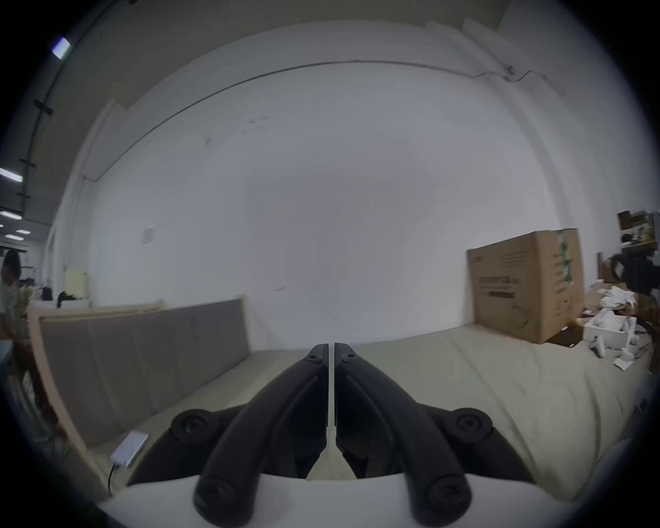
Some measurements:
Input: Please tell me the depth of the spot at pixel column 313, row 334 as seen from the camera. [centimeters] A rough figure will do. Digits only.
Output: 117
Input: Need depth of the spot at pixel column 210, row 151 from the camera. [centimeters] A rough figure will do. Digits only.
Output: 143
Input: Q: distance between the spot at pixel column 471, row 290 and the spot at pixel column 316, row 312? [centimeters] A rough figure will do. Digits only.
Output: 102
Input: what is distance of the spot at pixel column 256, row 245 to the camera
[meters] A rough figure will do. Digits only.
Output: 1.27
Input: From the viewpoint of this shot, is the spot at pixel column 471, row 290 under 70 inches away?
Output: yes
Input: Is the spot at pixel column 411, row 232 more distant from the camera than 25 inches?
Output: yes
